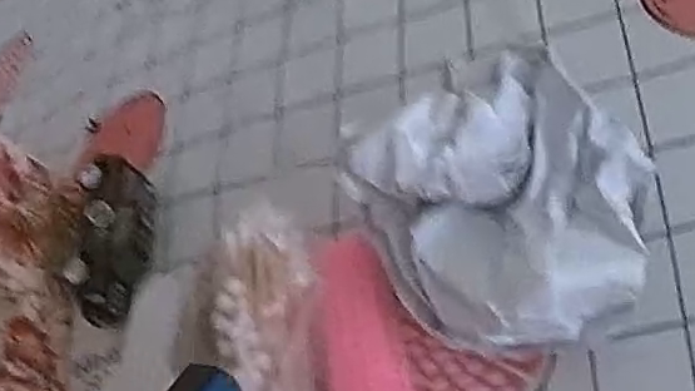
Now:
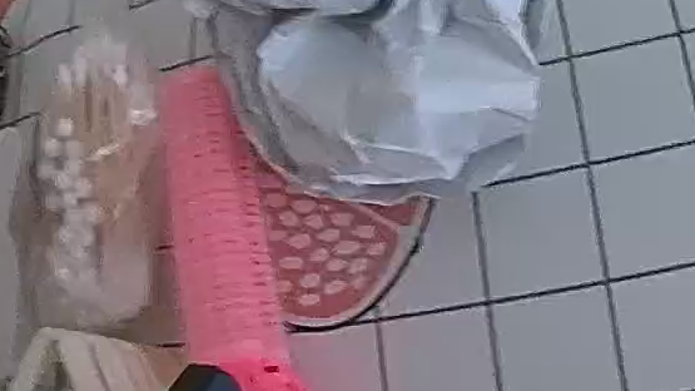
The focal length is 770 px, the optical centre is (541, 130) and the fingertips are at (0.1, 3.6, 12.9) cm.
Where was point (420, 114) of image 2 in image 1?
[551, 289]
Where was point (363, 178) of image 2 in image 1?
[503, 339]
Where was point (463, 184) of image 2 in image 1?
[583, 343]
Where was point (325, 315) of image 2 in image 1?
out of view
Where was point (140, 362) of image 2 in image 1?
out of view
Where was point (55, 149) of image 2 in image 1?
[227, 305]
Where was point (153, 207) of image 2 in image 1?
[315, 356]
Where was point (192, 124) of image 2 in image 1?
[345, 285]
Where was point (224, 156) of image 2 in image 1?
[373, 311]
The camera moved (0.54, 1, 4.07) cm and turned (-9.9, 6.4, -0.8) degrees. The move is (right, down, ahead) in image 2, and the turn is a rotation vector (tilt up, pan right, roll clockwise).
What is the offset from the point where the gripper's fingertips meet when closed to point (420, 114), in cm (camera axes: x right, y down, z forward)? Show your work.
In image 1: (551, 289)
Lens distortion: small
Corrected for the turn = (551, 289) rotated by (9.9, -6.4, 0.8) degrees = (464, 154)
Disparity in x = 464 - 420 = 44 px
Pixels from centre = 464 - 541 = -77 px
Depth = (focal length * move right - pixels from centre * move ahead) / disparity = (770 * 0.54 - (-77) * 4.07) / 44 = (415.8 - (-313.39)) / 44 = 729.19 / 44 = 16.6 cm
Right of the camera = (x - centre x) * depth / focal length = (420 - 541) * 16.6 / 770 = -2.6 cm
Down from the camera = (y - centre y) * depth / focal length = (114 - 130) * 16.6 / 770 = -0.3 cm
Offset = (right, down, depth) - fingertips = (-2.6, -0.3, 16.6) - (0.1, 3.6, 12.9) = (-2.7, -3.9, 3.7) cm
Would closing now pinch that exact spot? no
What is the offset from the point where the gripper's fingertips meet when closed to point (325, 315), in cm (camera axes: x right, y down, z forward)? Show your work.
In image 1: out of view, so can't triangulate
Depth by eye: about 19.3 cm
Right of the camera: about -5.7 cm
Down from the camera: about 4.9 cm
Offset = (right, down, depth) - fingertips = (-5.7, 4.9, 19.3) - (0.1, 3.6, 12.9) = (-5.8, 1.3, 6.4) cm
Would closing now pinch that exact spot? no
